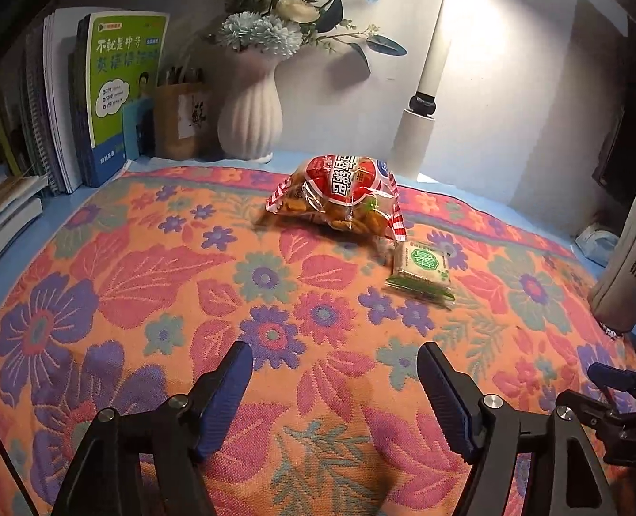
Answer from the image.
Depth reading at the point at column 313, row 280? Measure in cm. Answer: 19.4
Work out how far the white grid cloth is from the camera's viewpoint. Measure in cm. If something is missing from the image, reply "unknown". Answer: unknown
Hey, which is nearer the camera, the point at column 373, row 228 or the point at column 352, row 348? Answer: point at column 352, row 348
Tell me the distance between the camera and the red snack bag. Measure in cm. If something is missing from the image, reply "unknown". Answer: 22.0
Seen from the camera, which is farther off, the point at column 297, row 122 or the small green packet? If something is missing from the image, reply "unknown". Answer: point at column 297, row 122
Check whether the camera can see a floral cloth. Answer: yep
